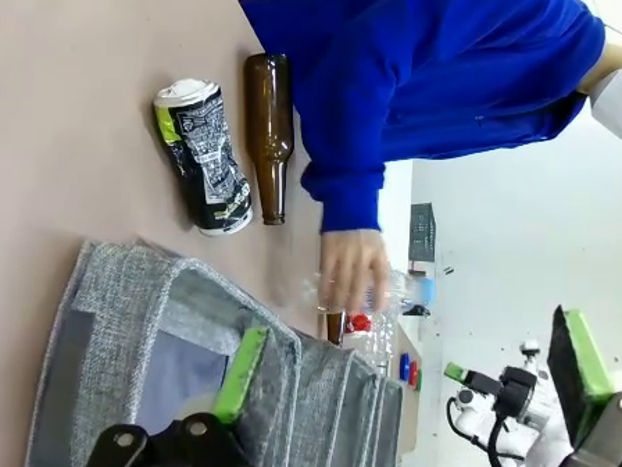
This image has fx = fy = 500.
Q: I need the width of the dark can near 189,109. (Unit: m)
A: 0.054 m
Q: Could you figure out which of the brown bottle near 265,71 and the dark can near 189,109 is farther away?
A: the brown bottle
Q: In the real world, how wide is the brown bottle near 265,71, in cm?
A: 5.1 cm
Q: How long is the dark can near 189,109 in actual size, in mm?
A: 137 mm
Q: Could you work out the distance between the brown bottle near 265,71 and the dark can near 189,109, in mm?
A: 176 mm
